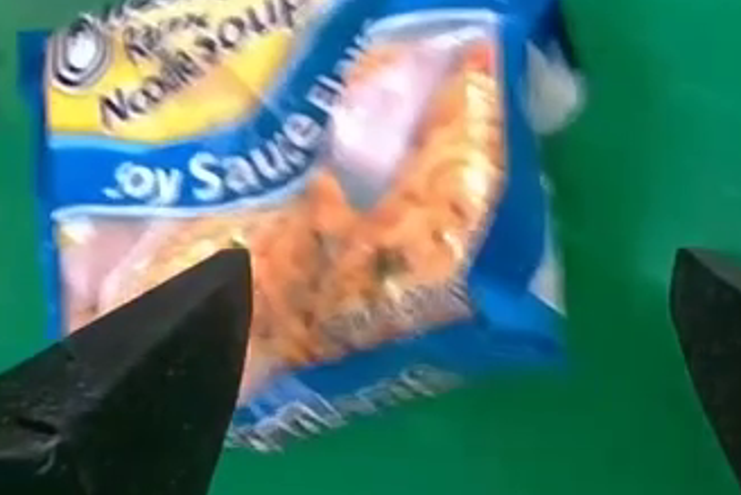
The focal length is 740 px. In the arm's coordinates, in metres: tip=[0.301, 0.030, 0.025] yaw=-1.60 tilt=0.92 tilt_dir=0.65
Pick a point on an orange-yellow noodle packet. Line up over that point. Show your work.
Orange-yellow noodle packet: pixel (301, 102)
Spot straight below the gripper: (479, 286)
Error right in the picture ~ -0.034 m
Error up in the picture ~ 0.035 m
Picture right, in the arm's axes = (cos(yaw), sin(yaw)) = (cos(-1.60), sin(-1.60)) = (-0.029, -1.000)
Picture up, in the arm's axes = (-sin(yaw), cos(yaw)) = (1.000, -0.029)
Move = error right * picture right + error up * picture up = -0.034 * (-0.029, -1.000) + 0.035 * (1.000, -0.029) = (0.036, 0.033) m
Target = tip + move = (0.301, 0.030) + (0.036, 0.033) = (0.337, 0.063) m
Length of the move = sqrt(0.036**2 + 0.033**2) = 0.049 m
Lined up to begin with (within 0.02 m)? 0.049 >= 0.02, so no
